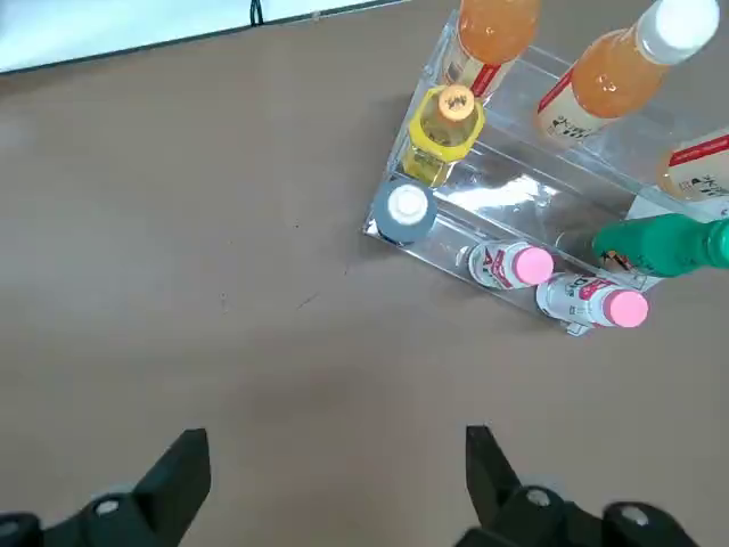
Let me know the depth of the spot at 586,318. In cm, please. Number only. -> 50.8
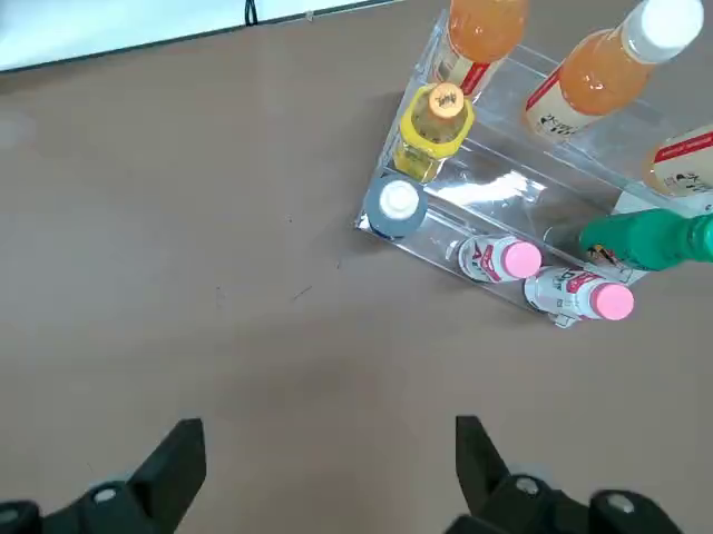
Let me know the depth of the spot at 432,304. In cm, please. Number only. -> 66.4
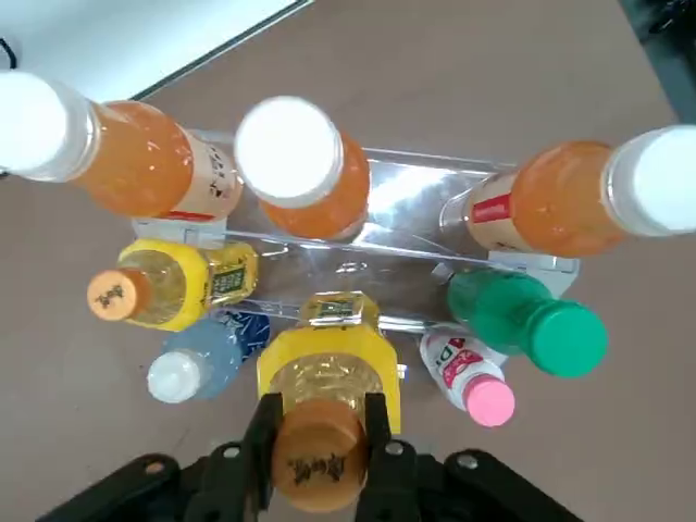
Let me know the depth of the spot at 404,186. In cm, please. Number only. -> 34.1
